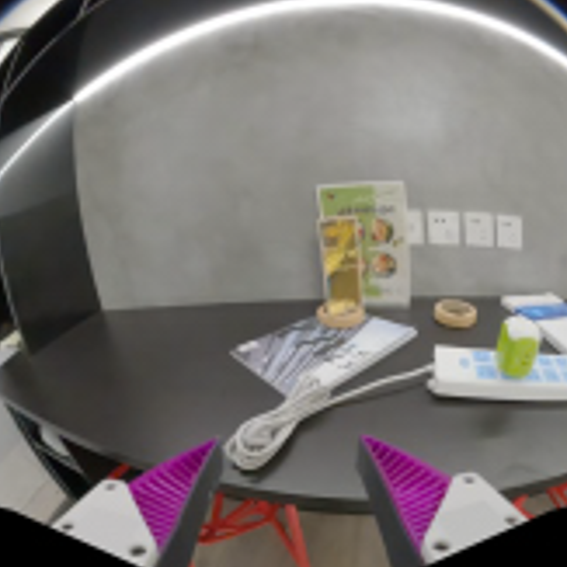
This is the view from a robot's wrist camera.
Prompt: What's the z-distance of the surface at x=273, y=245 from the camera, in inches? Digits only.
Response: 32.7

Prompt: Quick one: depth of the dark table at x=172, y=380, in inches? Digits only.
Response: 20.3

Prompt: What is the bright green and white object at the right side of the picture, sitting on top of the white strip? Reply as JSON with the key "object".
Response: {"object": "small green and white plug or adapter"}

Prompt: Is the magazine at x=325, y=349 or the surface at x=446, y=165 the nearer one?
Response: magazine at x=325, y=349

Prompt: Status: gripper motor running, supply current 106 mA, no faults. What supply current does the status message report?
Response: The status message reports a supply current of 106 mA.

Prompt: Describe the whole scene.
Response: A dark table stands against a plain grey wall with a row of white wall plates. On it are a power strip with a coiled white cable, a flat magazine or booklet, some tape rolls, and a green and white printed board leaning upright at the back. Two gripper fingers with purple ridged pads reach in from the bottom of the view.

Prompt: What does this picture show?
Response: It shows a gripper with purple ridged pads facing a dark table that holds a power strip, its cable, printed items and tape rolls.

